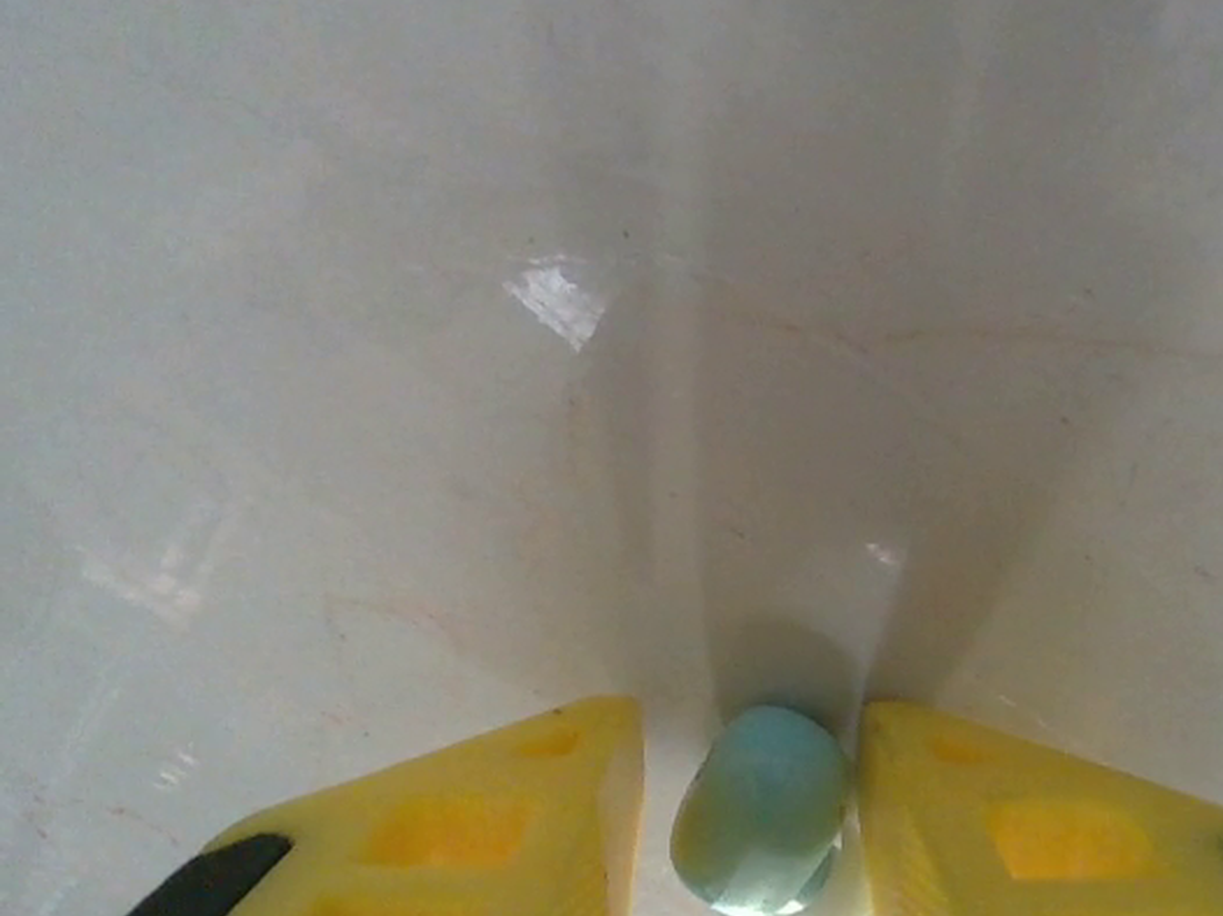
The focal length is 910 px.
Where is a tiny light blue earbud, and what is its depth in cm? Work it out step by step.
Position in the image: (761, 810)
Opposite edges: (730, 915), (797, 714)
Size in pixels = √((797 - 730)² + (915 - 714)²) = 212 px
Actual size ≈ 1.9 cm
Depth = focal length · actual size / size in pixels = 910 · 1.9 / 212 = 8.2 cm
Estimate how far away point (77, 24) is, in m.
0.069
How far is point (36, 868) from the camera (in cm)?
13.0
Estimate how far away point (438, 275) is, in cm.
7.3
